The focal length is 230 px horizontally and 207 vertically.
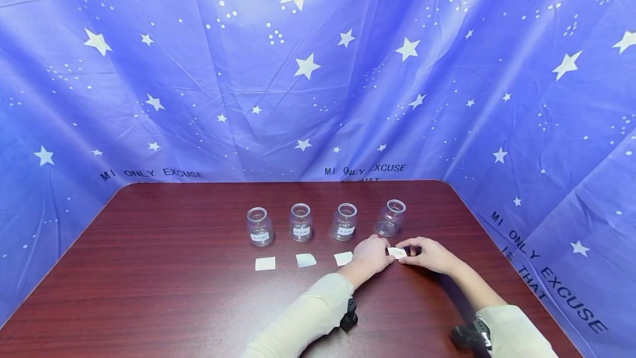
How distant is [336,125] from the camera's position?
593 millimetres

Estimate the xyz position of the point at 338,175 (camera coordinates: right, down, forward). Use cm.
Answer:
(7.5, -1.3, 72.6)

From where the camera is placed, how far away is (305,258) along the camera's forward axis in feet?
1.673

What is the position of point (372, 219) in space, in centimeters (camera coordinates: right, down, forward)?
(15.9, 12.3, 63.4)

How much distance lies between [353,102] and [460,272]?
17.73 inches

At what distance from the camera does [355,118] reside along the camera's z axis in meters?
0.608

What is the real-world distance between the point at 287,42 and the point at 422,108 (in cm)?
36.5

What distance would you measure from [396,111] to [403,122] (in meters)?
0.056

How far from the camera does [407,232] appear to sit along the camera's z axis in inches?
23.38

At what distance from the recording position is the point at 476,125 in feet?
2.031

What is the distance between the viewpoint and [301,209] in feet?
1.744

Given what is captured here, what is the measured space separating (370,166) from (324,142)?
0.171 m

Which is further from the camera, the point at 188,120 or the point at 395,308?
the point at 188,120

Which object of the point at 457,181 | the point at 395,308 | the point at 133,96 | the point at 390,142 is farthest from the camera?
the point at 457,181

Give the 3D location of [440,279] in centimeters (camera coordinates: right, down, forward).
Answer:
(26.6, 23.6, 49.0)

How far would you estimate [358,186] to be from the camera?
29.02 inches

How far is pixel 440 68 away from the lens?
49.4cm

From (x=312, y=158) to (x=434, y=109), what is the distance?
0.342 m

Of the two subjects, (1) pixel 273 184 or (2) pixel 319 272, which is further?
(1) pixel 273 184

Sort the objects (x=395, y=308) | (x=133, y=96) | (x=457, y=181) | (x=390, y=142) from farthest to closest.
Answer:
(x=457, y=181), (x=390, y=142), (x=133, y=96), (x=395, y=308)

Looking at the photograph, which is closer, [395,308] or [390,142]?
[395,308]

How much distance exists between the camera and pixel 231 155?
1.999 feet

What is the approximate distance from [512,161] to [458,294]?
0.331 metres
